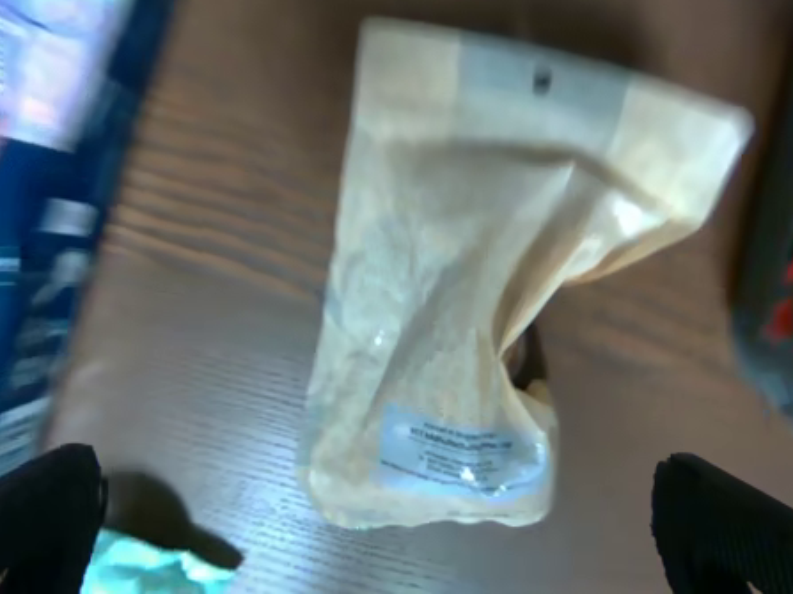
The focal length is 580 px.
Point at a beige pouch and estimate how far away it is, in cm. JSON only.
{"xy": [540, 162], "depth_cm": 23.4}
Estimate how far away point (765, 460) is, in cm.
28.3
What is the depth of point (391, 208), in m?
0.260
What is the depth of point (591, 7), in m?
0.267
